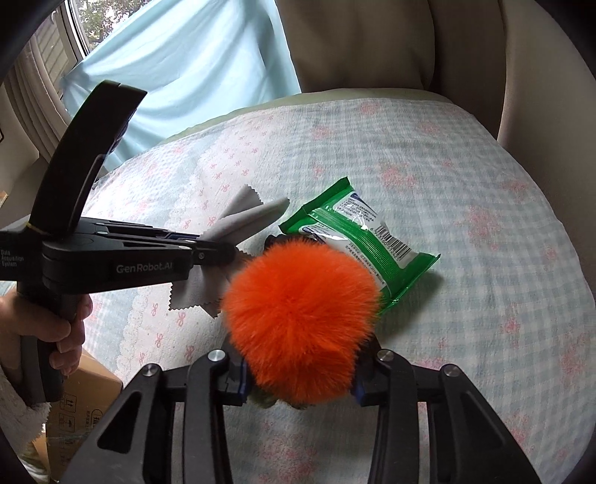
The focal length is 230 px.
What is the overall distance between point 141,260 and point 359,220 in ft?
0.46

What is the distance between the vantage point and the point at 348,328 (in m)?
0.07

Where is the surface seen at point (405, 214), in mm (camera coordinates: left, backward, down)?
(-103, -200, -39)

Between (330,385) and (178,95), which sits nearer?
(330,385)

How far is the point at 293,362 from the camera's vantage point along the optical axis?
0.230 feet

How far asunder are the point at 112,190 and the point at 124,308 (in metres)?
0.53

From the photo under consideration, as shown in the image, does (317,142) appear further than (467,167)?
Yes

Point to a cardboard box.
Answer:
(75, 409)

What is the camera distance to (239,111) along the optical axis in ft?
1.69

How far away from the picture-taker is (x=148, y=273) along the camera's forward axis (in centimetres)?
8.6

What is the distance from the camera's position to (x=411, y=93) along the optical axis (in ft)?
1.24

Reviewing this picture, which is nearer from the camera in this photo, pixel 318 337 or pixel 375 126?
pixel 318 337

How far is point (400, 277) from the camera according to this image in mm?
142

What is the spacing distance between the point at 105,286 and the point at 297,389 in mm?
85

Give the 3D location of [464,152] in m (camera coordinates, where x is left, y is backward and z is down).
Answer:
(-0.224, -0.226, -0.138)

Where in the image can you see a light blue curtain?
(194, 60)

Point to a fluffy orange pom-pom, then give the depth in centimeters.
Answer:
[301,319], 7.7 centimeters

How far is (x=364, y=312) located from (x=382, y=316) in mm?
89

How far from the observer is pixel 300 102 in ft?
1.42

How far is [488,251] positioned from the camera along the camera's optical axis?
15.3 cm
